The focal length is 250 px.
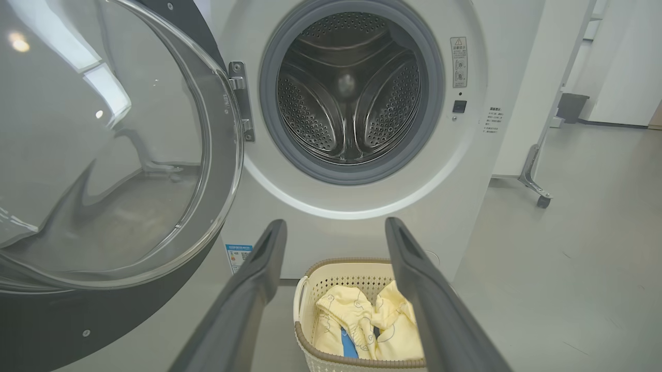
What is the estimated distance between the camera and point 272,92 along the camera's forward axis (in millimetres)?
459

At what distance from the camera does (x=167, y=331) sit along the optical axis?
544mm

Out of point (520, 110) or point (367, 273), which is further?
point (520, 110)

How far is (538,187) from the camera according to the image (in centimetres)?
112.9

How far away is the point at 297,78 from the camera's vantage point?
0.478 meters

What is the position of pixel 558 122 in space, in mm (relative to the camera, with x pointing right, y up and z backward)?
(2308, 765, -2465)

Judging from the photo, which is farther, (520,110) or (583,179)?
(583,179)

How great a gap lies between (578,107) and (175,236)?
149.07 inches

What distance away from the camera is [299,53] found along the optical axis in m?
0.457

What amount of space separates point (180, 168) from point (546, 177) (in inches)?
68.43

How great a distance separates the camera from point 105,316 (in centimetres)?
27.4

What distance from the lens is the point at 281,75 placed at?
1.547 ft

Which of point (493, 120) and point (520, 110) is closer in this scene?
point (493, 120)

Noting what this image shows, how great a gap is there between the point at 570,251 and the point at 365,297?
0.801 m

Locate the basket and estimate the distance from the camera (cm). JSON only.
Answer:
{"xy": [321, 279], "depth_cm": 55.4}

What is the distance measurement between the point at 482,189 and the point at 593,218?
3.047ft

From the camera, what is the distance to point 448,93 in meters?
0.453

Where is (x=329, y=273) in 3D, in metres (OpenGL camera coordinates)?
(-0.001, -0.167, -0.558)
